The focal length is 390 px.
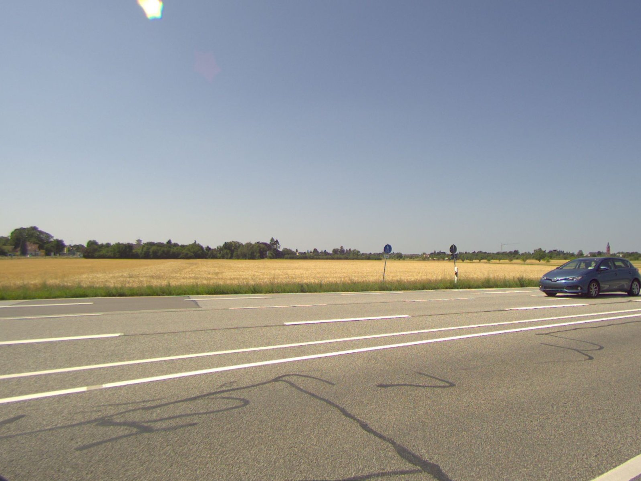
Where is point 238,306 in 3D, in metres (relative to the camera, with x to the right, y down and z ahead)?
(-2.21, 1.70, 10.65)

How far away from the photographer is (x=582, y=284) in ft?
46.6

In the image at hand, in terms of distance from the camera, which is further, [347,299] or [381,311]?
[347,299]

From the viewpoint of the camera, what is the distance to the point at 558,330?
721cm

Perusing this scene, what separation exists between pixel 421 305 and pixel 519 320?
112 inches

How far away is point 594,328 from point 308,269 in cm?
4359

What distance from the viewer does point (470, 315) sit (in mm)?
8861

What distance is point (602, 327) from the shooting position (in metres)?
7.60

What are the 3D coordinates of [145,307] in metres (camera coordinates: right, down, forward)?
(-4.67, 1.72, 10.66)

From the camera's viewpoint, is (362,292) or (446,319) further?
(362,292)

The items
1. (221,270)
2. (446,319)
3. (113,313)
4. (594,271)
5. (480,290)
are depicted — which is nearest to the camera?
(446,319)

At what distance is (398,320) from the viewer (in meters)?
7.98

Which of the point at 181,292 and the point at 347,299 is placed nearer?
the point at 347,299

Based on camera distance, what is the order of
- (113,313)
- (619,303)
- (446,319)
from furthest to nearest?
(619,303), (113,313), (446,319)

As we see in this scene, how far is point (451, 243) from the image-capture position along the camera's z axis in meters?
27.3

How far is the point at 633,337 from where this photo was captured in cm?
673

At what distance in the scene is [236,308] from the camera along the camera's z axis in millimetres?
10175

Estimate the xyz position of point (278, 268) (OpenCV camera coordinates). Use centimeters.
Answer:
(-551, 354, 5243)

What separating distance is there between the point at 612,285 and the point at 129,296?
706 inches

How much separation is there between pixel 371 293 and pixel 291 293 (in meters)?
3.17

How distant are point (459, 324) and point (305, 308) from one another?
4193 mm

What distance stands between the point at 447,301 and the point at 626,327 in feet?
15.9

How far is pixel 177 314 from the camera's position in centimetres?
879
